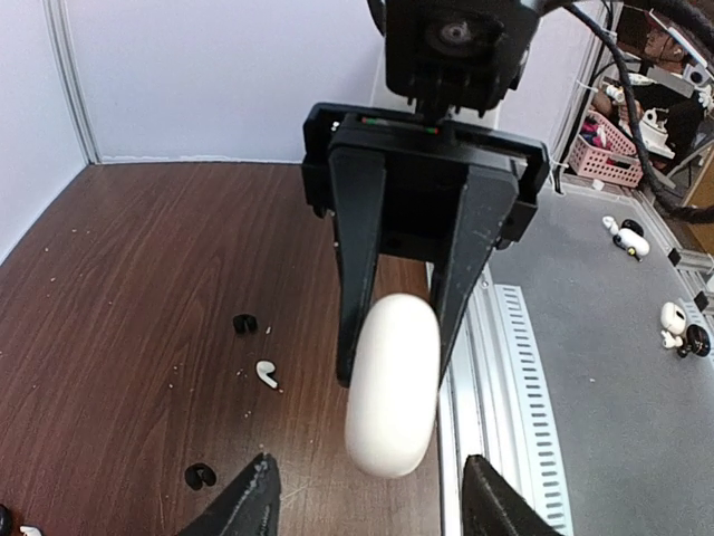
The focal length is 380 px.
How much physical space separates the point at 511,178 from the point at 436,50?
55mm

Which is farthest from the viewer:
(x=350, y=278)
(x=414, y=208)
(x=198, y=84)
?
(x=198, y=84)

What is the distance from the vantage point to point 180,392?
0.342m

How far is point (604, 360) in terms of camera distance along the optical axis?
40.3cm

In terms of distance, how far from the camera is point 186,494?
0.273m

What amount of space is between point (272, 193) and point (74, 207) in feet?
1.276

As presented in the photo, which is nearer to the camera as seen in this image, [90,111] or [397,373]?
[397,373]

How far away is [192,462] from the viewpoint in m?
0.294

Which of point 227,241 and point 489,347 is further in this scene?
point 227,241

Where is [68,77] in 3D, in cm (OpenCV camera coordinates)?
(-62.1, -42.0, 53.4)

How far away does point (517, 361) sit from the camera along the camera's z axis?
15.69 inches

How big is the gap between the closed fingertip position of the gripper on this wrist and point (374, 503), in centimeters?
24.1

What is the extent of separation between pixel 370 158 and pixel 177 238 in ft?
1.524

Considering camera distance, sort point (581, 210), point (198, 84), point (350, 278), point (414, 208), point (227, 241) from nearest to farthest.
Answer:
point (350, 278)
point (414, 208)
point (227, 241)
point (198, 84)
point (581, 210)

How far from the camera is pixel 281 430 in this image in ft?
1.077

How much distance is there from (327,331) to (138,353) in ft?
0.721

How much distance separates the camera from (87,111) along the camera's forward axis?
0.613m

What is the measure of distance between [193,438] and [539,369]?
0.375m

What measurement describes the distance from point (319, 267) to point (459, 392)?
0.232 metres

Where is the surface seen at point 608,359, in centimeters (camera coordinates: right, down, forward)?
(30.8, 10.1, 40.5)

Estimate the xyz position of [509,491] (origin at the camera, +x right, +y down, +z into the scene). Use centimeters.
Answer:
(3.1, 4.7, 7.0)

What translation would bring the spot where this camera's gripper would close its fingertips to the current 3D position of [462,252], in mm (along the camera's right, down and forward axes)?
(30, -62, 25)

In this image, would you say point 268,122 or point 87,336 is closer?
point 87,336

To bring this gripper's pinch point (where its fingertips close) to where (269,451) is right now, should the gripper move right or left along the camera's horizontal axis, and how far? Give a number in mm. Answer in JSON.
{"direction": "left", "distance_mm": 90}

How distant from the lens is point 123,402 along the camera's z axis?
32.3 centimetres

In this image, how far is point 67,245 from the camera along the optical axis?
47.3cm

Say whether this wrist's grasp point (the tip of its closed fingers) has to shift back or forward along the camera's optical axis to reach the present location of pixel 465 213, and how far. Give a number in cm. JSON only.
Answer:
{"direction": "forward", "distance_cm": 2.8}
